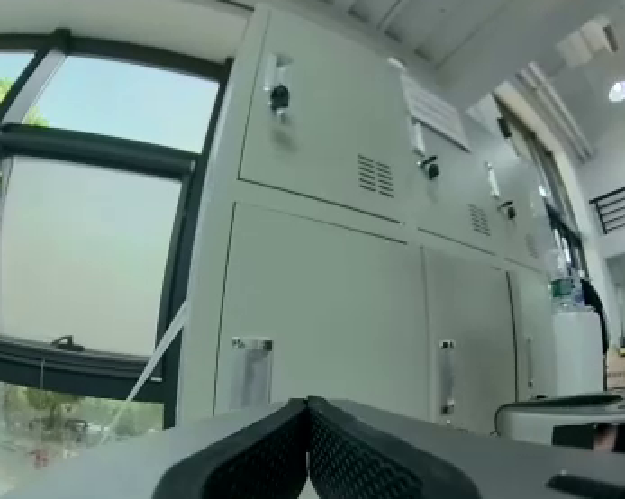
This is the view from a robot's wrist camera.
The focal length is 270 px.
Question: Locate a handle and estimate the distance from the camera (centimeters). Answer in JSON.
Answer: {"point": [249, 371], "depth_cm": 24.3}

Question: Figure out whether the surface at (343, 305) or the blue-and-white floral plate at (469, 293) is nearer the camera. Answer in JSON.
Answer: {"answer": null}

Question: What distance is the surface at (143, 181) from the camera at (centimeters)? Answer in JSON.
Answer: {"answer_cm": 98.4}

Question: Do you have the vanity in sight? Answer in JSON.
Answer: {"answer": false}

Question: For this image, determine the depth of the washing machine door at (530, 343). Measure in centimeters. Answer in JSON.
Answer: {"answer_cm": null}

